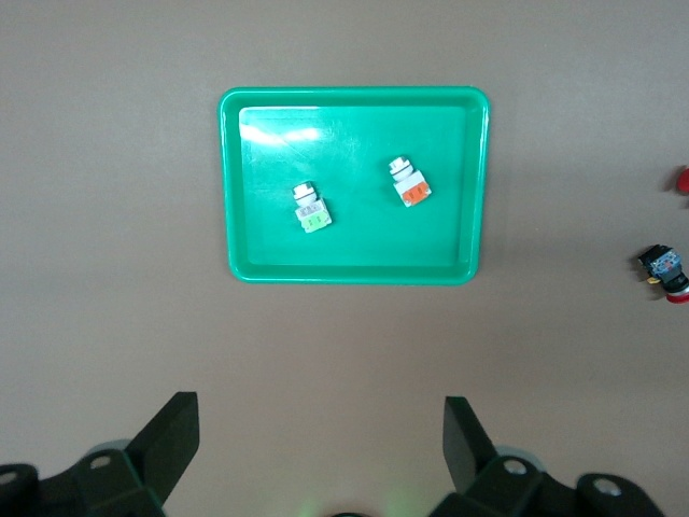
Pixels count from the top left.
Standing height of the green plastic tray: 0.023 m
